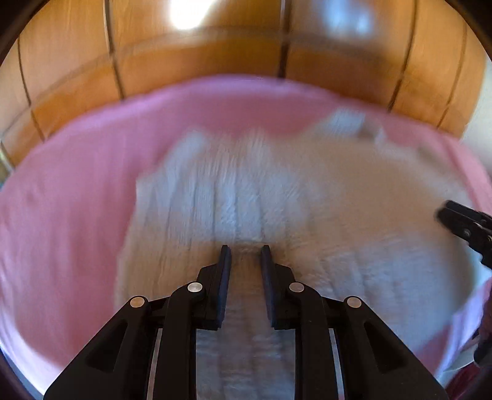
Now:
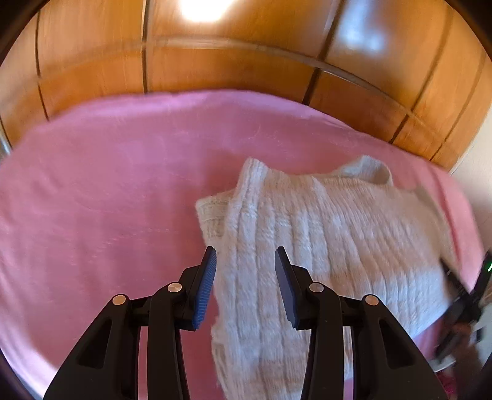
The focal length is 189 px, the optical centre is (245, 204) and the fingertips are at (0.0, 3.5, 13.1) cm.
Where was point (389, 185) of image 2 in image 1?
[378, 141]
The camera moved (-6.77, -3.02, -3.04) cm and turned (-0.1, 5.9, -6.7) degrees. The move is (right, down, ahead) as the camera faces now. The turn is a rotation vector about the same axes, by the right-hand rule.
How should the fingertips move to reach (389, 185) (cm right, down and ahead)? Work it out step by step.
Same point in image 1: (378, 141)
Lens distortion: too large to triangulate
Depth ≈ 24.1 cm
Right of the camera ≈ 23.6 cm
Down from the camera ≈ -3.1 cm
Offset = (right, down, depth) - fingertips = (23.6, -3.1, 24.1) - (0.0, 3.5, 13.1) = (23.6, -6.6, 11.0) cm
Would the fingertips close on that exact spot? no
